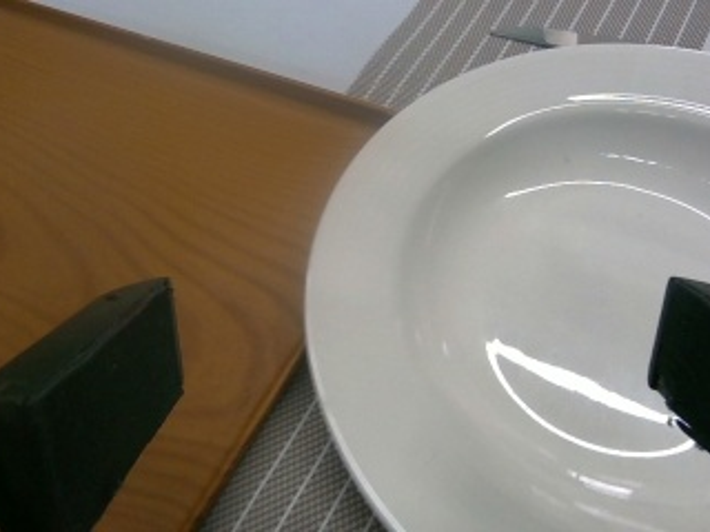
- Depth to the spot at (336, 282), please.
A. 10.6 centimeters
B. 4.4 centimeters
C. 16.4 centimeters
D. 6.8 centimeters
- C
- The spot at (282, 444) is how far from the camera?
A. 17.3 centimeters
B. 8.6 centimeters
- A
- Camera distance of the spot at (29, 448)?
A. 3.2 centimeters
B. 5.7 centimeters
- B
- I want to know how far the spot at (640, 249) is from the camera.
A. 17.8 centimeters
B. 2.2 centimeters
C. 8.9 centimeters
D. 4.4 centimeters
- A
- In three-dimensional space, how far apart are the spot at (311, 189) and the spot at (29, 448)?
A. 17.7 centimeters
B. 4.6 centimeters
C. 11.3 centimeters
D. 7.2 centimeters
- A
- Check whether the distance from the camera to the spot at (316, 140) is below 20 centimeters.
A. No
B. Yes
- A
